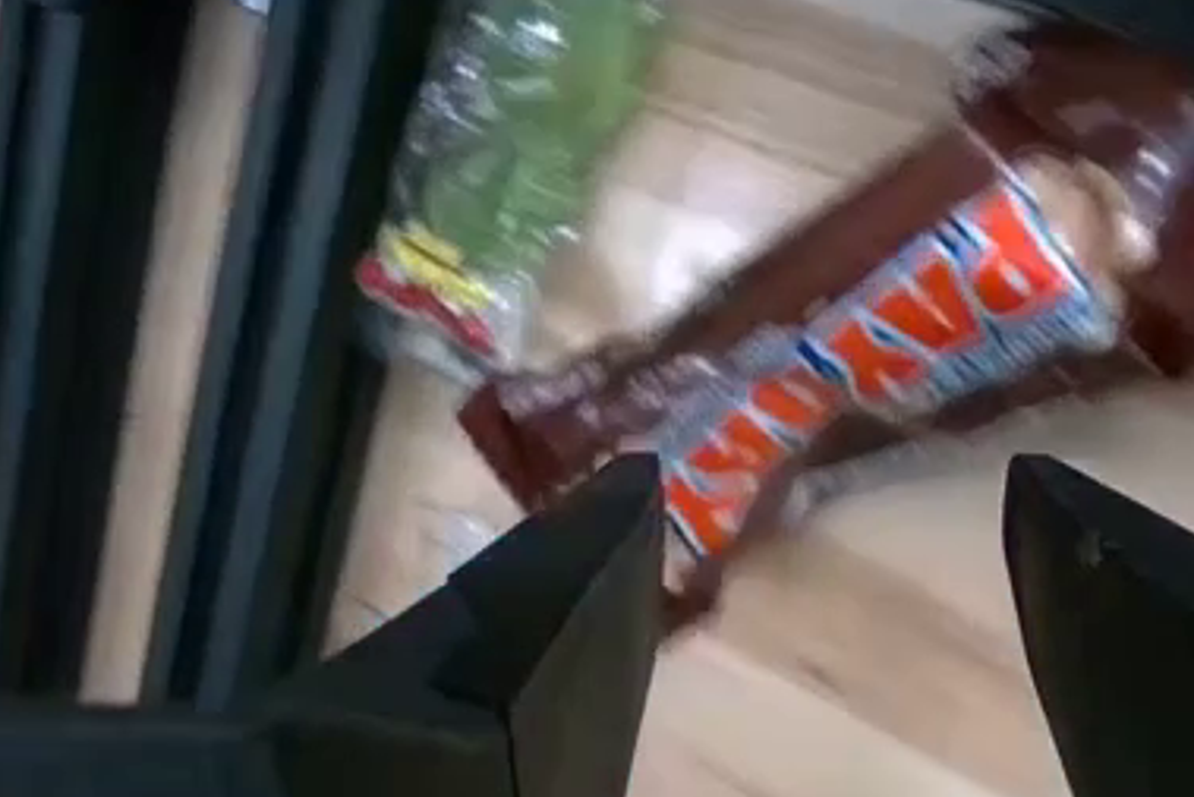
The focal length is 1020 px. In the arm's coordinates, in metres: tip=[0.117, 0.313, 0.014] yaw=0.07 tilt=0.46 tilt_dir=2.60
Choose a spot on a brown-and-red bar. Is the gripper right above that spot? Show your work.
Brown-and-red bar: pixel (889, 354)
Where the gripper would land: (890, 471)
Gap right in the image ≈ 0.002 m
Gap up in the image ≈ 0.016 m
Image right, in the arm's axes = (cos(yaw), sin(yaw)) = (cos(0.07), sin(0.07)) = (0.998, 0.070)
Image up, in the arm's axes = (-sin(yaw), cos(yaw)) = (-0.070, 0.998)
Move = gap right × image right + gap up × image up = 0.002 × (0.998, 0.070) + 0.016 × (-0.070, 0.998) = (0.001, 0.016) m
Target = tip + move = (0.117, 0.313) + (0.001, 0.016) = (0.118, 0.329) m
Distance to move = √(0.001² + 0.016²) = 0.016 m
Lined up (within 0.02 m)? 0.016 < 0.02, so yes
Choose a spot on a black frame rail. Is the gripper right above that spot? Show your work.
Black frame rail: pixel (86, 294)
Where the gripper would land: (890, 471)
Gap right in the image ≈ -0.137 m
Gap up in the image ≈ 0.020 m
Image right, in the arm's axes = (cos(yaw), sin(yaw)) = (cos(0.07), sin(0.07)) = (0.998, 0.070)
Image up, in the arm's axes = (-sin(yaw), cos(yaw)) = (-0.070, 0.998)
Move = gap right × image right + gap up × image up = -0.137 × (0.998, 0.070) + 0.020 × (-0.070, 0.998) = (-0.138, 0.010) m
Target = tip + move = (0.117, 0.313) + (-0.138, 0.010) = (-0.021, 0.323) m
Distance to move = √((-0.138)² + 0.010²) = 0.138 m
Lined up (within 0.02 m)? 0.138 ≥ 0.02, so no
